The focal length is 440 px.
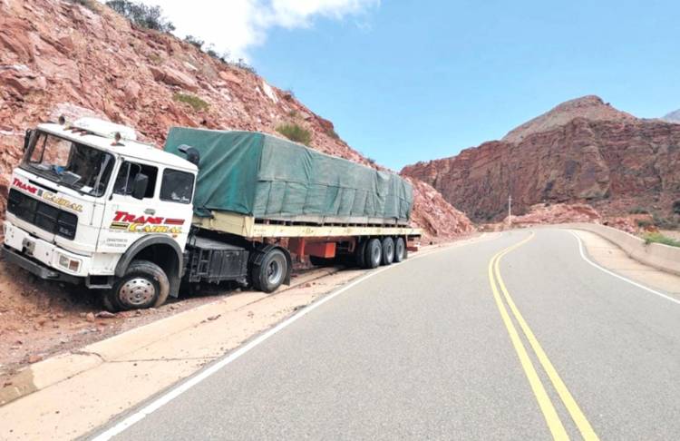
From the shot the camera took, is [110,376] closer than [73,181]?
Yes

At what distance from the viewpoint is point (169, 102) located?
17297 mm

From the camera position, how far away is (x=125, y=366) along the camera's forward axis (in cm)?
500

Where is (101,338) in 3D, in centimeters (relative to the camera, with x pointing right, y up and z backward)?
(-314, -155, -577)

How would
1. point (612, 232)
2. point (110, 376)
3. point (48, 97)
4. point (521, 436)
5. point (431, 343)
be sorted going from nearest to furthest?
point (521, 436) → point (110, 376) → point (431, 343) → point (48, 97) → point (612, 232)

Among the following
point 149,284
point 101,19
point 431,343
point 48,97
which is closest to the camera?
point 431,343

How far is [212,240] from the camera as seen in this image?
9.23 m

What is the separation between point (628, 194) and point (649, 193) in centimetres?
328

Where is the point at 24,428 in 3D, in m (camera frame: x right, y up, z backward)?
(-2.56, -1.68, -3.55)

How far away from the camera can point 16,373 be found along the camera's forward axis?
4.57 meters

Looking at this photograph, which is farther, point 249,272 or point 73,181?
point 249,272

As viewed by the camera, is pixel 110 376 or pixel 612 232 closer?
pixel 110 376

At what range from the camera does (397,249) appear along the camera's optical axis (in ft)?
55.7

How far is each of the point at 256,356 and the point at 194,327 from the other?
6.27 feet

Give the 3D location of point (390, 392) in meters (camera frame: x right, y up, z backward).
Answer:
(0.49, -1.68, -4.29)

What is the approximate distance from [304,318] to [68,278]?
11.8 ft

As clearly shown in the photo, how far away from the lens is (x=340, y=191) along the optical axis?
40.7 feet

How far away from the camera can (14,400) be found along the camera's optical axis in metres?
4.09

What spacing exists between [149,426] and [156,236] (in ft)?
14.0

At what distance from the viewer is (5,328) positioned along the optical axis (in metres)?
6.16

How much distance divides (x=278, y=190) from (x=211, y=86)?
1673 centimetres

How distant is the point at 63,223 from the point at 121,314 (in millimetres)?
1678

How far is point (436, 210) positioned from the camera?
3903 centimetres
